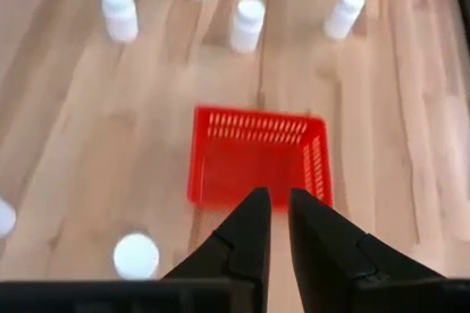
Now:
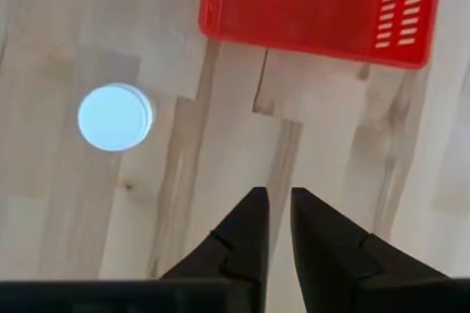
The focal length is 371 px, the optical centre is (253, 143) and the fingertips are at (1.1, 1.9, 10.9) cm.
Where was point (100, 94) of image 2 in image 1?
[128, 240]
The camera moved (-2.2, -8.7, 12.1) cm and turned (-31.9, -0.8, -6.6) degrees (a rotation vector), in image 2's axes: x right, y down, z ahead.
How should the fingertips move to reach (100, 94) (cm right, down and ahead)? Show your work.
Match in image 1: (128, 240)
Lens distortion: small
With the camera's turn undone = (128, 240) rotated by (31.9, 0.8, 6.6) degrees = (133, 13)
Parallax in y = 13 - 94 = -81 px
Pixels from centre = 13 - 143 = -130 px
Depth = (focal length * move down - pixels from centre * move ahead) / parallax = (371 * (-8.7) - (-130) * 12.1) / (-81) = (-3227.7 - (-1573)) / (-81) = -1654.7 / (-81) = 20.4 cm
Right of the camera = (x - centre x) * depth / focal length = (100 - 253) * 20.4 / 371 = -8.4 cm
Down from the camera = (y - centre y) * depth / focal length = (94 - 143) * 20.4 / 371 = -2.7 cm
Offset = (right, down, depth) - fingertips = (-8.4, -2.7, 20.4) - (1.1, 1.9, 10.9) = (-9.5, -4.6, 9.5) cm
Would closing now pinch that exact spot? no
